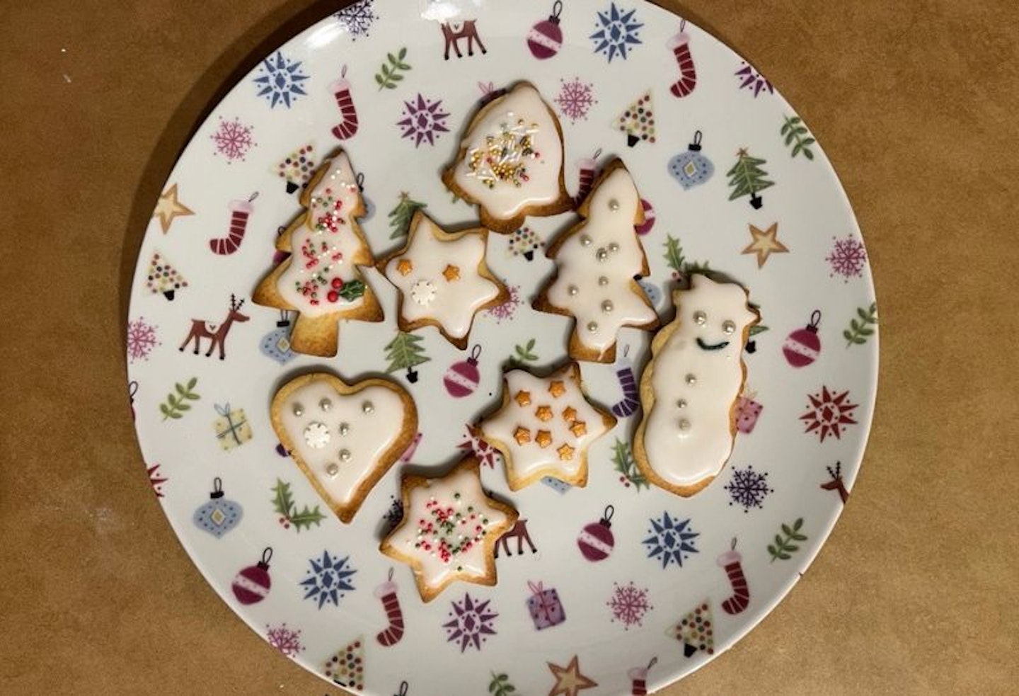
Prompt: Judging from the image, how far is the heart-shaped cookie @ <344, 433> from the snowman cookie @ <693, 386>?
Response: 5.0 in.

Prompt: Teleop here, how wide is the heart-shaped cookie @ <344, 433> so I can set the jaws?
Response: 1.9 in.

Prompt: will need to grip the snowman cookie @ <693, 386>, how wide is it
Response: 1.4 in.

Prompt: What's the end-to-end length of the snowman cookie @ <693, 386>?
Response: 3.0 in.

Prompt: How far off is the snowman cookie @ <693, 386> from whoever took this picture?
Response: 15.1 in.

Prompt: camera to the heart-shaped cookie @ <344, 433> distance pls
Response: 15.2 in.

